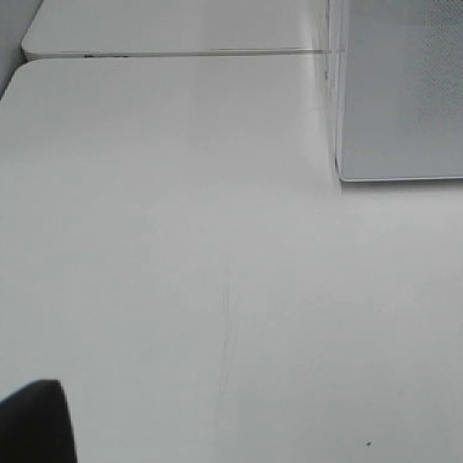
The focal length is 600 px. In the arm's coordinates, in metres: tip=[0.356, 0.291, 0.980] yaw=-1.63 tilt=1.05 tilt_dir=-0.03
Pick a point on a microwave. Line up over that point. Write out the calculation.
Microwave: pixel (446, 88)
Going straight down, the gripper lands: below the image
Error right in the image ≈ 0.098 m
Error up in the image ≈ 0.343 m
Image right, in the arm's axes = (cos(yaw), sin(yaw)) = (cos(-1.63), sin(-1.63)) = (-0.059, -0.998)
Image up, in the arm's axes = (-sin(yaw), cos(yaw)) = (0.998, -0.059)
Move = error right × image right + error up × image up = 0.098 × (-0.059, -0.998) + 0.343 × (0.998, -0.059) = (0.337, -0.118) m
Target = tip + move = (0.356, 0.291) + (0.337, -0.118) = (0.693, 0.173) m
Distance to move = √(0.337² + (-0.118)²) = 0.357 m
Lined up to begin with (within 0.02 m)? 0.357 ≥ 0.02, so no
